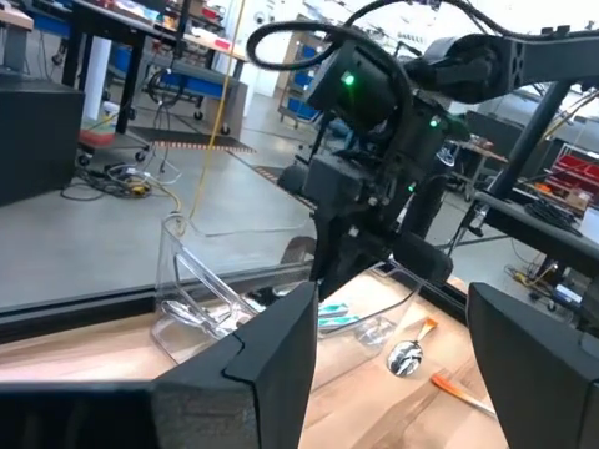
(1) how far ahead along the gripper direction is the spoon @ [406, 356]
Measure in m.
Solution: 0.301
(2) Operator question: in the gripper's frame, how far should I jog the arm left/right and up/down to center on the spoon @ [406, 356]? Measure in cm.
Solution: right by 4.6 and down by 24.9
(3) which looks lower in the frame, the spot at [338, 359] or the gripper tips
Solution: the spot at [338, 359]
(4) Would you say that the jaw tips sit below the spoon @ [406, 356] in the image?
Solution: no
